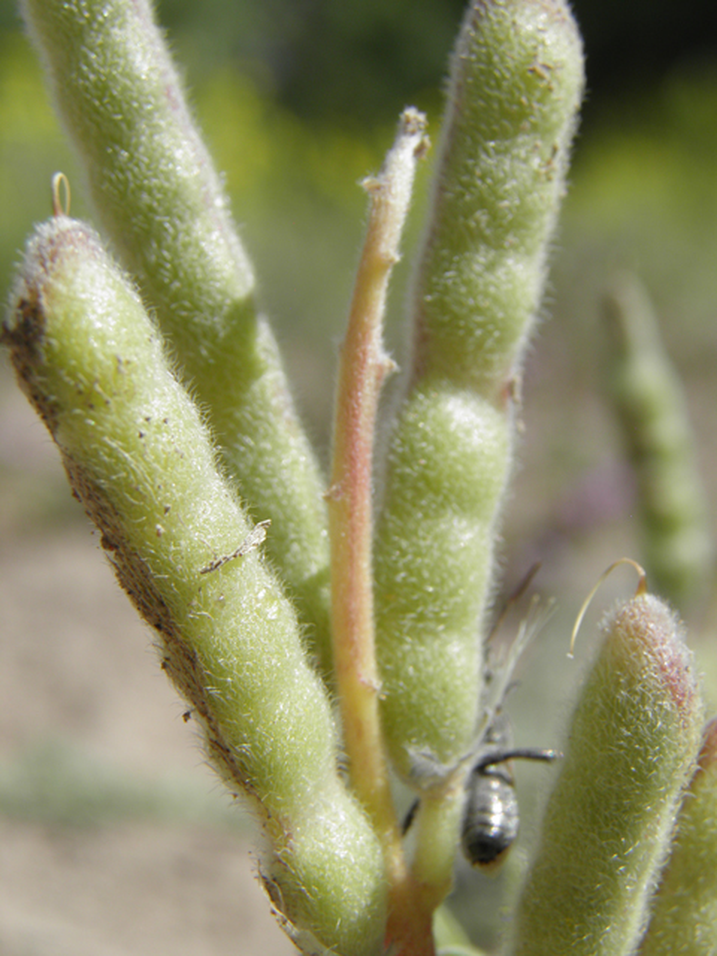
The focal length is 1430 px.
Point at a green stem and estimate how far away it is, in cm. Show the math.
Position in the image: (357, 511)
Endpoints: (393, 935), (411, 111)
Span in the image = sqrt((411 - 393)^2 + (935 - 111)^2) = 824 px
Actual span ≈ 5.3 cm
Distance from the camera = focal length * actual span / span in the image = 1430 * 5.3 / 824 = 9.2 cm
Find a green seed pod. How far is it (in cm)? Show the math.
Position in the image: (616, 792)
Endpoints: (571, 953), (663, 604)
Span in the image = sqrt((663 - 571)^2 + (953 - 604)^2) = 361 px
Actual span ≈ 2.2 cm
Distance from the camera = focal length * actual span / span in the image = 1430 * 2.2 / 361 = 8.7 cm
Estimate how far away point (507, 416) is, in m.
0.102
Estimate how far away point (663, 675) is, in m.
0.086
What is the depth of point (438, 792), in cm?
9.4
